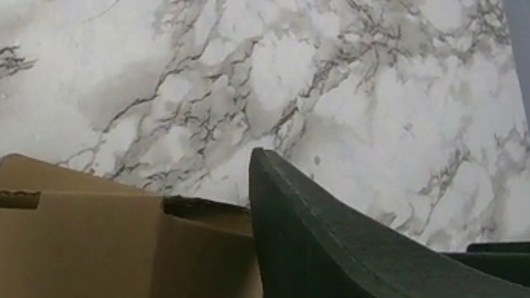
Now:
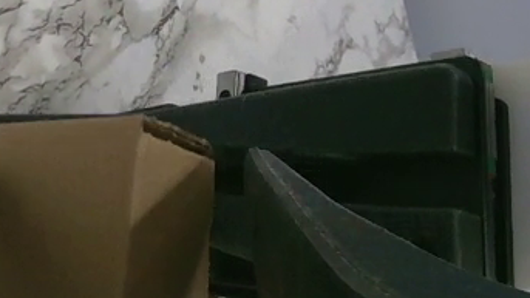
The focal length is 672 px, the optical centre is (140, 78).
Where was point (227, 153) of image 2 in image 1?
hidden
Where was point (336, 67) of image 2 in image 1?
[450, 179]
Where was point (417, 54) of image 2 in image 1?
out of view
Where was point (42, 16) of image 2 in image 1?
[173, 108]
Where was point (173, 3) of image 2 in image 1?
[293, 104]
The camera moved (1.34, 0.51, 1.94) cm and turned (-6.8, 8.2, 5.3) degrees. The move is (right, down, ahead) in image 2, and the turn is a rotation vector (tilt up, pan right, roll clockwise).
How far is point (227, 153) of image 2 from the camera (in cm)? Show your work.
In image 1: hidden, so can't triangulate
Depth ≈ 17.1 cm
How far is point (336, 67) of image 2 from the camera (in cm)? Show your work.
In image 1: (450, 179)
Lens distortion: small
Corrected for the turn = (450, 179) rotated by (6.8, -8.2, -5.3) degrees = (342, 72)
Parallax in x = 342 - 336 = 6 px, too small to triangulate
Depth ≈ 54.4 cm
